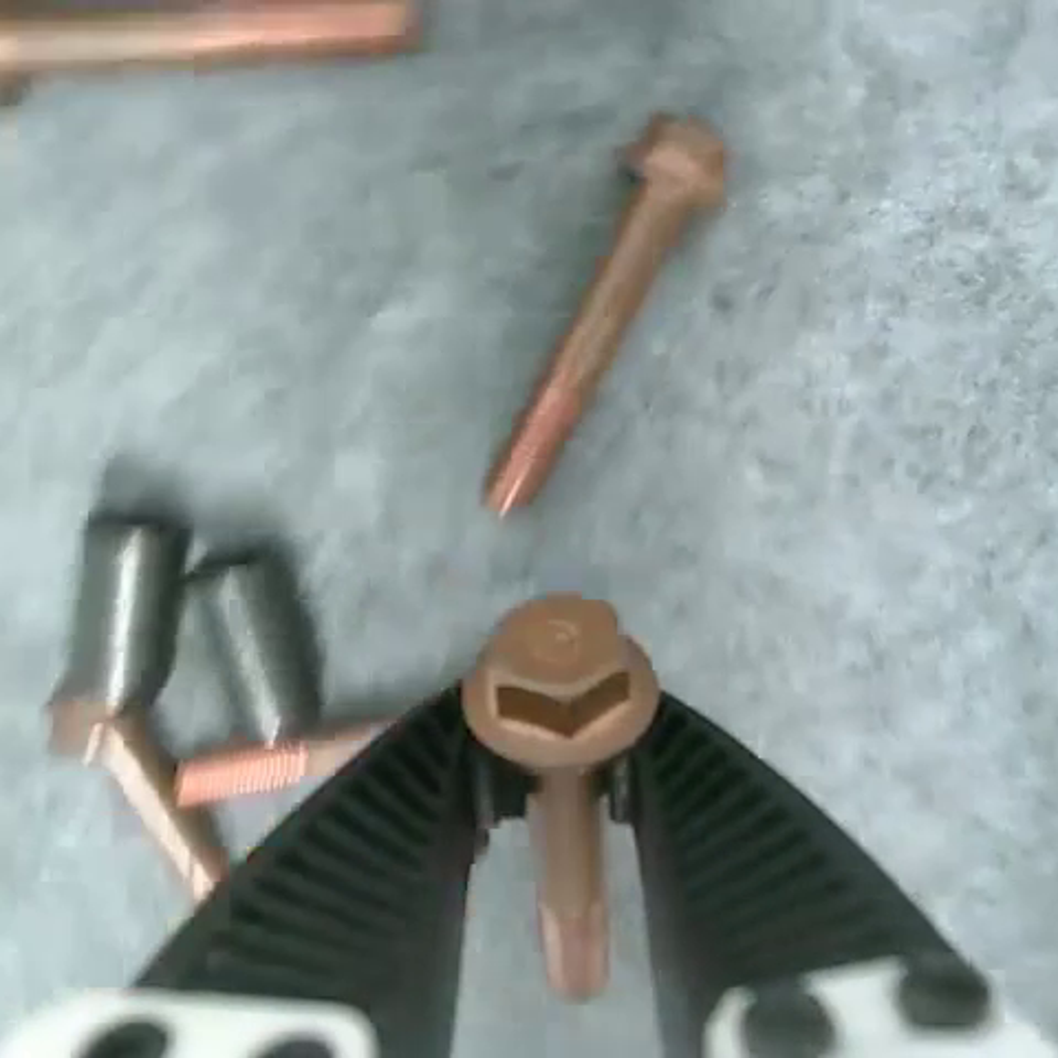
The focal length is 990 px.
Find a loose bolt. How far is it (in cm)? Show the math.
Position in the image: (602, 307)
Edge pixels: (545, 481), (698, 120)
Size in the image = sqrt((698 - 545)^2 + (481 - 120)^2) = 392 px
Actual size ≈ 6.8 cm
Distance from the camera = focal length * actual size / size in the image = 990 * 6.8 / 392 = 17.2 cm
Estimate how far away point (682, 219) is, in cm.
16.7
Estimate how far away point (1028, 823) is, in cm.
21.8
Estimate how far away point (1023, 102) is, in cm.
16.9
